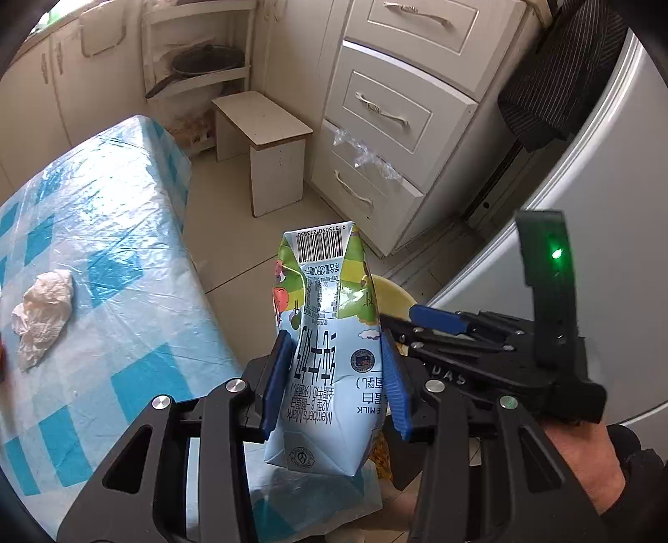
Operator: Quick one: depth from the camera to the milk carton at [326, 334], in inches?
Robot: 4.5 inches
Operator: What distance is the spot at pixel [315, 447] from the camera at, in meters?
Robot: 0.086 meters
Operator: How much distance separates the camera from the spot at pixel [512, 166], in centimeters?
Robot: 68.8 centimeters
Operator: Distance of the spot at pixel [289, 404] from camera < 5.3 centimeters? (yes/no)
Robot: no
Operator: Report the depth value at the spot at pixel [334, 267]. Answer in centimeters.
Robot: 13.1 centimeters
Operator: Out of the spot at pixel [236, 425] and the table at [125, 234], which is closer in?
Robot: the spot at pixel [236, 425]
